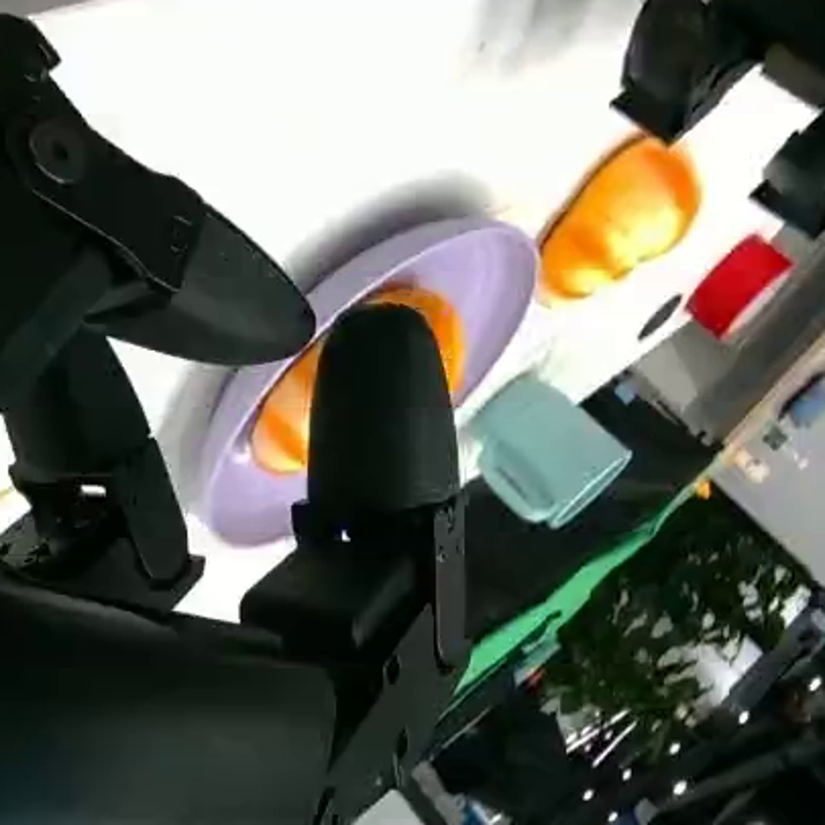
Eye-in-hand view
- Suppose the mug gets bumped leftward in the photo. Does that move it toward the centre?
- yes
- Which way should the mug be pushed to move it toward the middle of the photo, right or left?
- left
